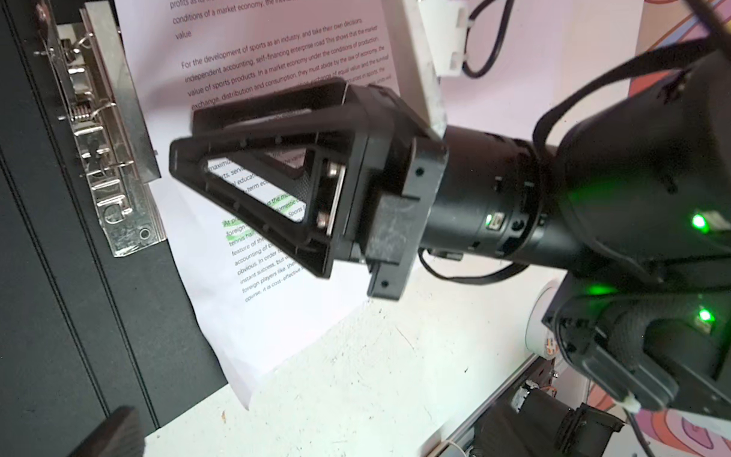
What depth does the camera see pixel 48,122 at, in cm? Its depth is about 15.0 cm.
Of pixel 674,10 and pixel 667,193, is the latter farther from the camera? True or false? false
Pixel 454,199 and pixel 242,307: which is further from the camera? My answer is pixel 242,307.
